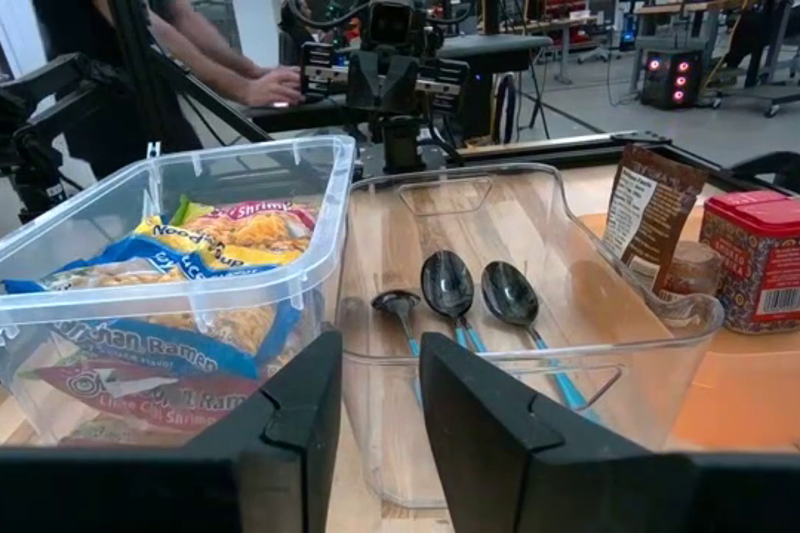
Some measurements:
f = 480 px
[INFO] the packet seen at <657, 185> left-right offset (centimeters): right: 20.1
